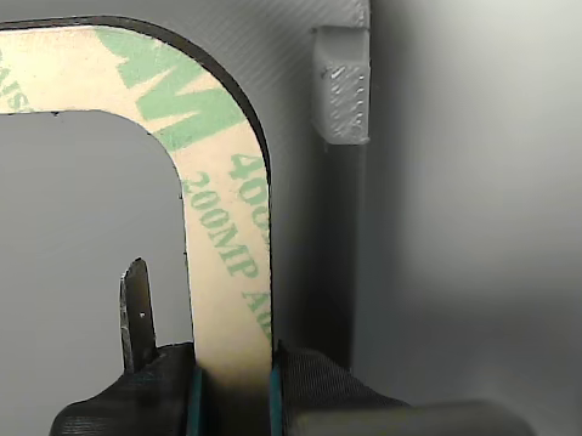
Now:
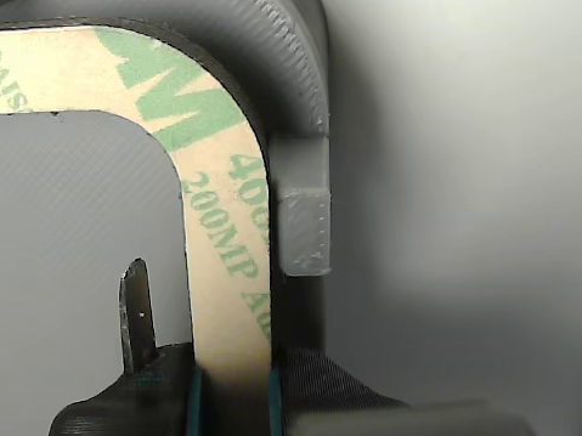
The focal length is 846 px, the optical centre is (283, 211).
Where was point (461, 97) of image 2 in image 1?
[493, 26]
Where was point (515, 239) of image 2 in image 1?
[544, 165]
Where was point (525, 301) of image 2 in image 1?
[553, 228]
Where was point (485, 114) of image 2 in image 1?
[515, 43]
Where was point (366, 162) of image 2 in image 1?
[404, 83]
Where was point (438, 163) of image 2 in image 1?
[471, 87]
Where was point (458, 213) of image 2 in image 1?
[490, 136]
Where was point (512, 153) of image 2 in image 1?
[540, 81]
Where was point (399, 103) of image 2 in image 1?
[435, 29]
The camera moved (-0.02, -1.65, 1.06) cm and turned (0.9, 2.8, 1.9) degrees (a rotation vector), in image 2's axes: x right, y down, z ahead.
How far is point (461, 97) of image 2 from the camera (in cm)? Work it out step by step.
Same point in image 1: (493, 26)
Lens distortion: too large to triangulate
Estimated depth ≈ 17.5 cm
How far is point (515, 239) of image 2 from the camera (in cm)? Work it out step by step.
Same point in image 1: (544, 165)
Lens distortion: too large to triangulate
Estimated depth ≈ 18.9 cm
